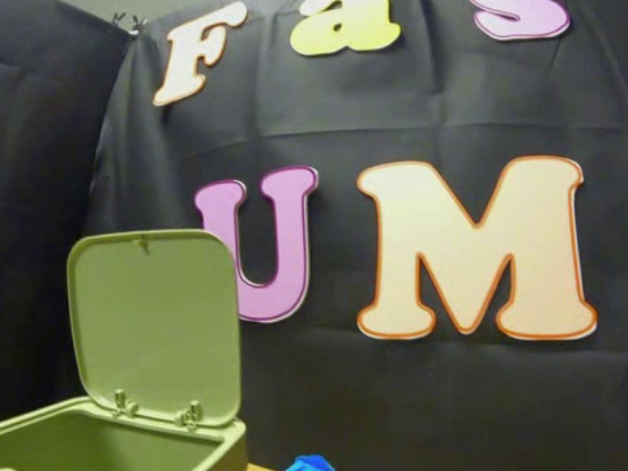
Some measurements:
The range from the camera to the spot at pixel <264, 159> is 804 millimetres.
The distance between the lens and the spot at pixel <295, 172> is 764 millimetres.
Along the camera's viewing axis, the spot at pixel <460, 159> is 642 millimetres out.
The range from the camera to the spot at pixel <51, 208> is 891 millimetres.
From the look of it, the spot at pixel <479, 454> is 538 millimetres from the camera.
From where the picture was taken, the spot at pixel <362, 123> is about 730 millimetres away.
The estimated depth of the spot at pixel <303, 384> from the camera is 687 millimetres.
